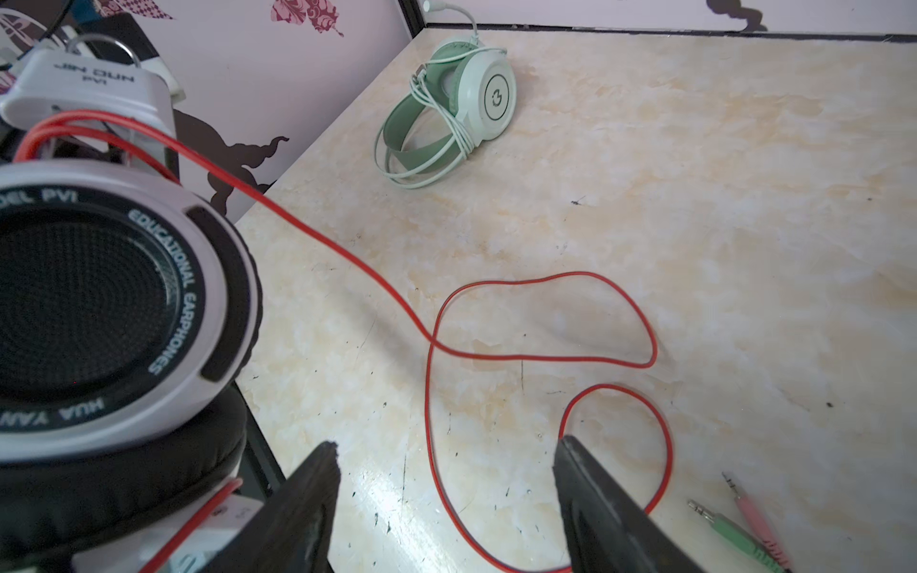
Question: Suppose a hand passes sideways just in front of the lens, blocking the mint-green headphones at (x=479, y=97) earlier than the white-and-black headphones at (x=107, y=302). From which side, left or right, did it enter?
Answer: Right

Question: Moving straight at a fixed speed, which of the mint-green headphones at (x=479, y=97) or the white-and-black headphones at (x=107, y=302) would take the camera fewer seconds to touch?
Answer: The white-and-black headphones

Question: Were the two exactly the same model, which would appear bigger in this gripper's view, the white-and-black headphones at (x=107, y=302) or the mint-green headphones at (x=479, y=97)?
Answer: The white-and-black headphones

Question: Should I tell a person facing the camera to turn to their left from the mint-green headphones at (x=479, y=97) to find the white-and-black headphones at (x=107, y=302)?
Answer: No

